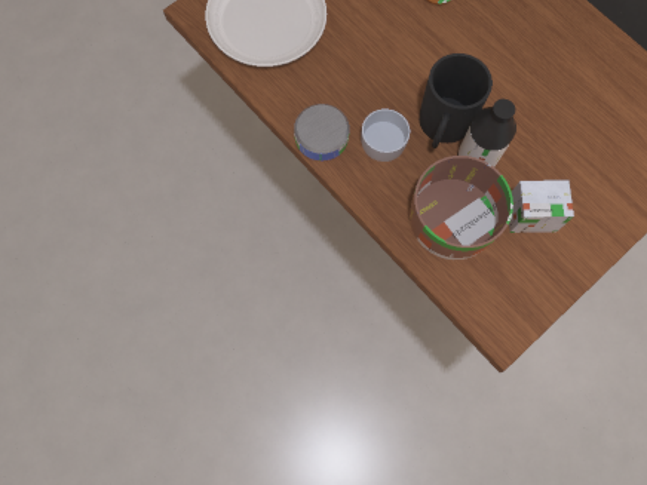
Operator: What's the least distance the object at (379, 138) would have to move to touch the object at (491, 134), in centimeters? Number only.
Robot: 8.0
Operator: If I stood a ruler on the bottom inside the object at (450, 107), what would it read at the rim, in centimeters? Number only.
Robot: 11.4
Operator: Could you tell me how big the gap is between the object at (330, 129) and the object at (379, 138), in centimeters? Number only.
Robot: 1.9
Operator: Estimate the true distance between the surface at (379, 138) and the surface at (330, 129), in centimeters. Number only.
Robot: 8.4
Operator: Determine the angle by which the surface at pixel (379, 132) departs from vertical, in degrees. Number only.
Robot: 89
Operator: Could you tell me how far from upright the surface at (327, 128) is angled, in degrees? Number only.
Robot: 90
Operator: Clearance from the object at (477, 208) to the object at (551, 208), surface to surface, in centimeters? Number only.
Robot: 1.5
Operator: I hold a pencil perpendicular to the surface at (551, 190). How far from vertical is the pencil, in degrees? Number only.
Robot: 0
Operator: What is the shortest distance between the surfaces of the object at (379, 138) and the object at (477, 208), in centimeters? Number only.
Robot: 5.8
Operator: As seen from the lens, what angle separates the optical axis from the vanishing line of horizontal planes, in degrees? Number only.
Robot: 73
